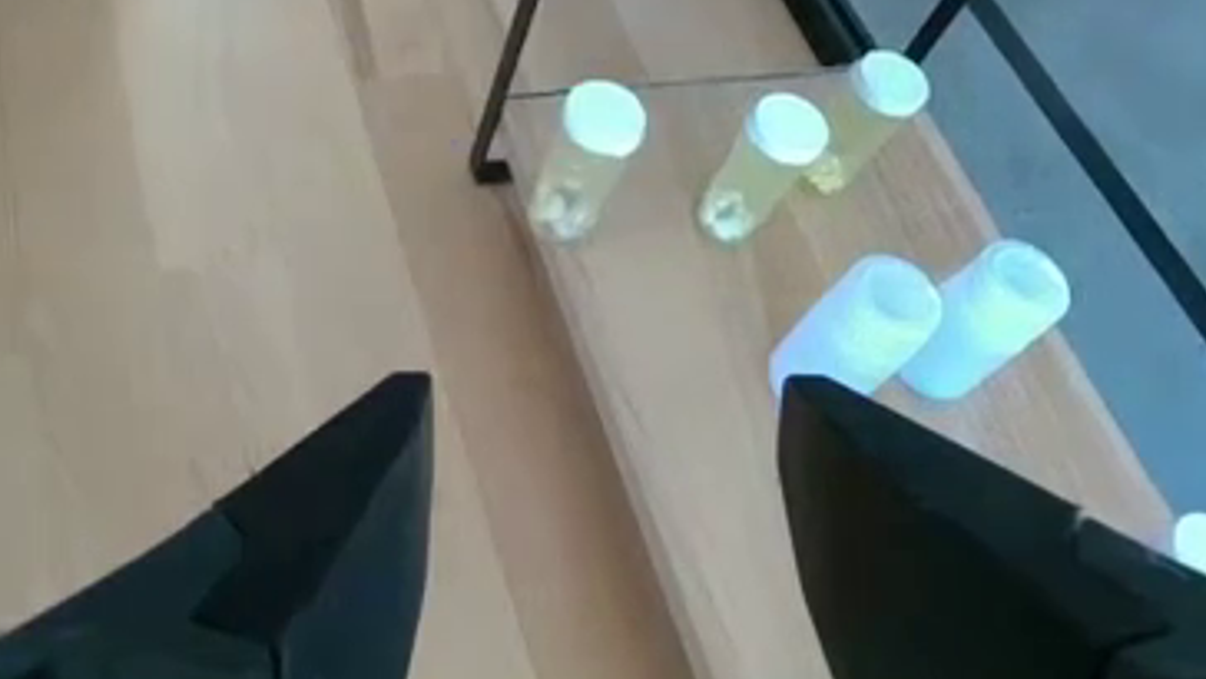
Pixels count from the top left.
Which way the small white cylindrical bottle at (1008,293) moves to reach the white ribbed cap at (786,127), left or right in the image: left.
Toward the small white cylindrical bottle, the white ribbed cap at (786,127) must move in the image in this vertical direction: down.
